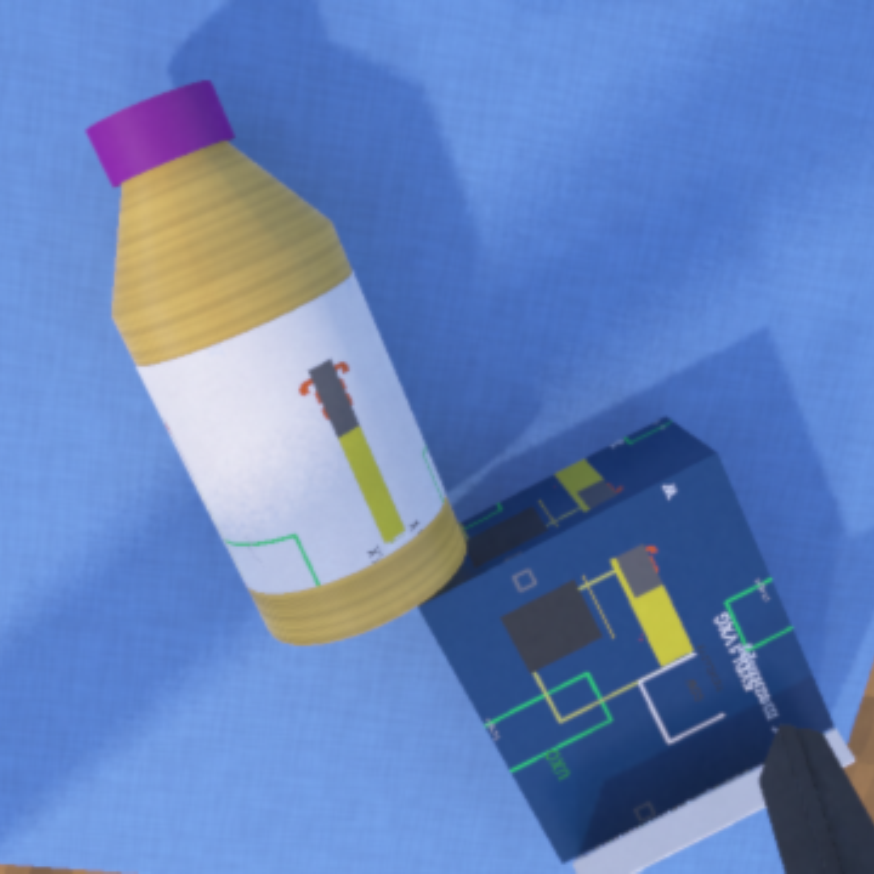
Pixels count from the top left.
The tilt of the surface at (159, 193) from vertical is 56°.
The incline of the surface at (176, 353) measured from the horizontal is 31°.
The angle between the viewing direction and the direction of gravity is 17°.
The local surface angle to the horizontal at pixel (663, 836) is 40°.
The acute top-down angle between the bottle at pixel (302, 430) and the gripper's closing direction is 69°.
